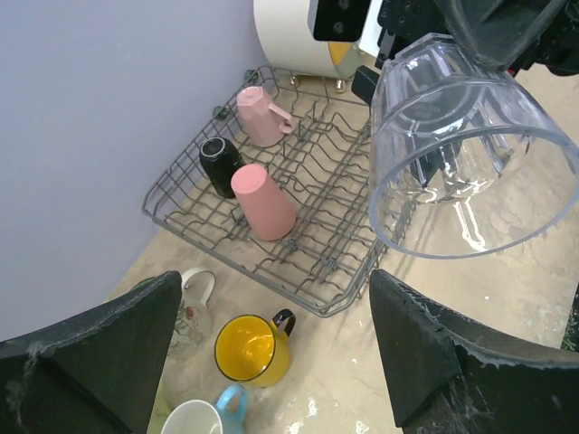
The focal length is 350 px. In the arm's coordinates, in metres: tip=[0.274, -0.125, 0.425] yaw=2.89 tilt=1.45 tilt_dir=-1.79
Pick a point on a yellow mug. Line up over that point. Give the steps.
Yellow mug: pixel (251, 352)
Spot straight below the gripper: (371, 405)
Gap right in the image ≈ -0.173 m
Gap up in the image ≈ 0.082 m
Image right, in the arm's axes = (cos(yaw), sin(yaw)) = (cos(2.89), sin(2.89)) = (-0.969, 0.249)
Image up, in the arm's axes = (-sin(yaw), cos(yaw)) = (-0.249, -0.969)
Move = gap right × image right + gap up × image up = -0.173 × (-0.969, 0.249) + 0.082 × (-0.249, -0.969) = (0.147, -0.123) m
Target = tip + move = (0.274, -0.125) + (0.147, -0.123) = (0.421, -0.248) m
Distance to move = √(0.147² + (-0.123)²) = 0.192 m
Lined up before the move (within 0.02 m)? 0.192 ≥ 0.02, so no
